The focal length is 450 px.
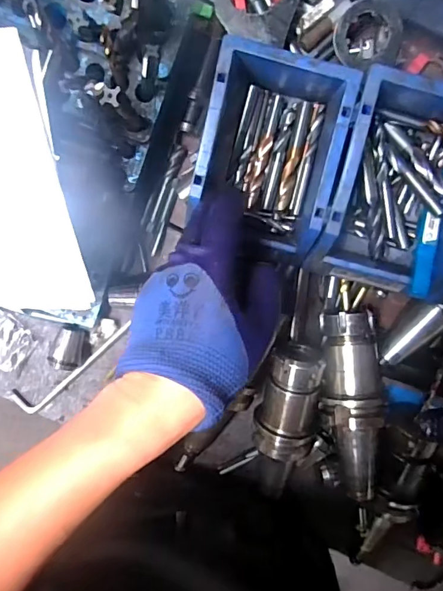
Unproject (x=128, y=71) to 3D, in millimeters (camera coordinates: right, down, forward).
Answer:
(-77, -186, 370)

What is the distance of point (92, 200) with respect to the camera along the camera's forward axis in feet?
1.36

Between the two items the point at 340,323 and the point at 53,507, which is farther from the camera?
the point at 340,323

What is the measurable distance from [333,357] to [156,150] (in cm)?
25.2

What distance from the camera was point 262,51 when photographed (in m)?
0.33

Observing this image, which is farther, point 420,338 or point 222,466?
point 222,466

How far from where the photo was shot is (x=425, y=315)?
1.371 feet

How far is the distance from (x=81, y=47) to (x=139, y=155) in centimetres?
9.6

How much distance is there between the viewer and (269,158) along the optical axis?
15.46 inches

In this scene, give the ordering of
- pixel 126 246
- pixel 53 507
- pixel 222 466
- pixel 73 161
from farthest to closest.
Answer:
pixel 222 466 → pixel 126 246 → pixel 73 161 → pixel 53 507

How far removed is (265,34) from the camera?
38.6 centimetres

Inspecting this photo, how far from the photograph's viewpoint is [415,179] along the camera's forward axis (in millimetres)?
350

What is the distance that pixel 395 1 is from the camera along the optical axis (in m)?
0.37

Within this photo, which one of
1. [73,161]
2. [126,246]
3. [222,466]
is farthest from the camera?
[222,466]

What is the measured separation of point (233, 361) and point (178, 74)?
279mm

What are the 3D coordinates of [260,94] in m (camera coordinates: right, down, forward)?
(0.033, -0.169, 0.378)

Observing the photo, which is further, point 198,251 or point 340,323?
point 340,323

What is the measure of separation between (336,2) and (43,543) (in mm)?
468

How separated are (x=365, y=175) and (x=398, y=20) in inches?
5.45

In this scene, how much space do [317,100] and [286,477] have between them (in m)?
0.36

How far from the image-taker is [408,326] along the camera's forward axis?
0.43 metres

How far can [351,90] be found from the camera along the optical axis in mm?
327

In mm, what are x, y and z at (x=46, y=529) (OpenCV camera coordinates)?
(-97, 129, 250)
